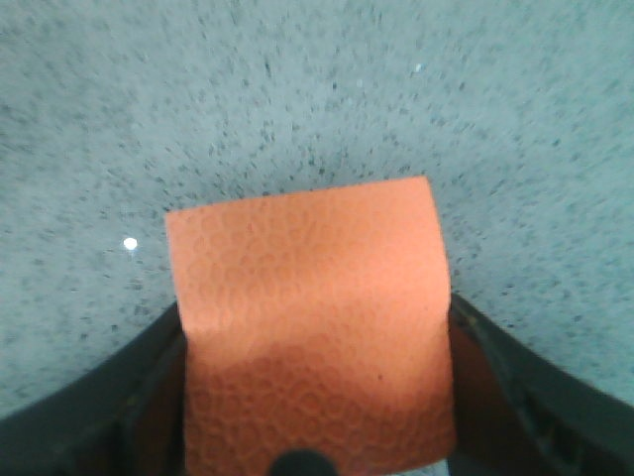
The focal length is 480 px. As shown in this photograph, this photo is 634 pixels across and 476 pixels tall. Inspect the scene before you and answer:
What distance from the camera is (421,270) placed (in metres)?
0.108

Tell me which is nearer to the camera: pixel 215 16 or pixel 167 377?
pixel 167 377

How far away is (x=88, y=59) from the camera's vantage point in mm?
200

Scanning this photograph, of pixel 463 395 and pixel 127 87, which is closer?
pixel 463 395

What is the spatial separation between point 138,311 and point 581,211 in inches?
6.90

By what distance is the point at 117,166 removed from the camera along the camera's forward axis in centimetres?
18.8

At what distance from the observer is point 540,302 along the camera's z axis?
185 millimetres

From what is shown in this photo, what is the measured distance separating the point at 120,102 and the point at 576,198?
188mm

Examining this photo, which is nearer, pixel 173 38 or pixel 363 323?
pixel 363 323

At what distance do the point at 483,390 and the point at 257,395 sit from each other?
1.67 inches

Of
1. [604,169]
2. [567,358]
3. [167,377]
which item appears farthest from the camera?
[604,169]

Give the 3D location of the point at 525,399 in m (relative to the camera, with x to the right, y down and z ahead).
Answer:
(0.032, 0.028, 0.076)

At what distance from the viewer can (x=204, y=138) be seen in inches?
7.65

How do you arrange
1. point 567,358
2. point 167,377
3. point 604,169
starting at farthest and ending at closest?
point 604,169 → point 567,358 → point 167,377

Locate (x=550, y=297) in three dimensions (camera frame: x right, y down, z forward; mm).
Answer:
(88, 31, 186)

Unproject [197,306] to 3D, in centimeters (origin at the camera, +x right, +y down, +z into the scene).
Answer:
(-2.4, 1.8, 9.8)

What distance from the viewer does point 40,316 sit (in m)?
0.169

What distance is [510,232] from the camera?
192 millimetres

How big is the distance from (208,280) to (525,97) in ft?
0.558

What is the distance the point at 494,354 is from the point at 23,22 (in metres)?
0.219

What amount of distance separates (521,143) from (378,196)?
0.114m

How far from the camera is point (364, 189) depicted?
119mm

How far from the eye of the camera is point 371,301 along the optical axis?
10.4 centimetres
